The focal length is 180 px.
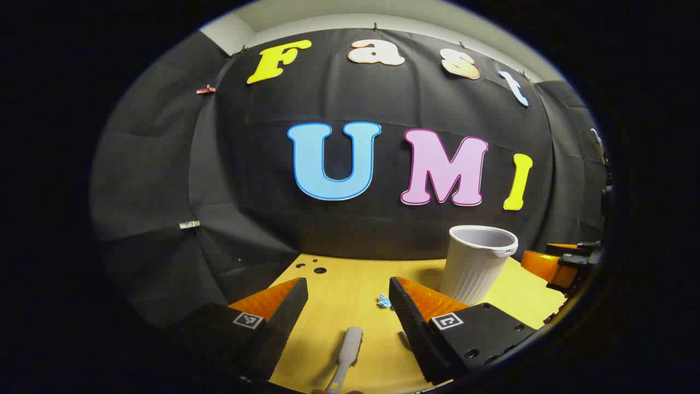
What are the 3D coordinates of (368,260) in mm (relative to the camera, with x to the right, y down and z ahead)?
(84, 306, 735)

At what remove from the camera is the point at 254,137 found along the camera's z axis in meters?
0.579

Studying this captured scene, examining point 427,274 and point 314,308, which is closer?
point 314,308

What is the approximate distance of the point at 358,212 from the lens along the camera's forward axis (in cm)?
64.8

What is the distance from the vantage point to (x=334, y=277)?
0.601 m

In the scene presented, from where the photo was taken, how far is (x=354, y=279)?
1.928 feet

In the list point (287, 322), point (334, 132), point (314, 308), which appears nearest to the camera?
point (287, 322)

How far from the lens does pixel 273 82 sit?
20.41 inches

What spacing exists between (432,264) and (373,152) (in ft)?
1.959

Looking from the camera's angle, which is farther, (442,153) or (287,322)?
(442,153)

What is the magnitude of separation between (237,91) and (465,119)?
0.985m

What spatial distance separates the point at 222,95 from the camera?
0.529 m

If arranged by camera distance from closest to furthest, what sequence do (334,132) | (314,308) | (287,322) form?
(287,322)
(314,308)
(334,132)

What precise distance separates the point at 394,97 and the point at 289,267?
2.807 ft

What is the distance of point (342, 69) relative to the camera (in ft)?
1.637

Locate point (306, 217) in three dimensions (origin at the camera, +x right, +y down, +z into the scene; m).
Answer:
(-0.167, 0.076, 0.664)

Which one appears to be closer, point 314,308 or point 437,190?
point 314,308

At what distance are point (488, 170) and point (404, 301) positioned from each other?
0.679m

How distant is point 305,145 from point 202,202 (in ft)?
1.527

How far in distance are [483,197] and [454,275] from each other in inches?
15.20

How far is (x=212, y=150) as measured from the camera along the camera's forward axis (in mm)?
533

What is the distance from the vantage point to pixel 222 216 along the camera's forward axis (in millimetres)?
561

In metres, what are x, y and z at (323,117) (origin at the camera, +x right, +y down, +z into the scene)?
(-0.092, -0.333, 0.551)
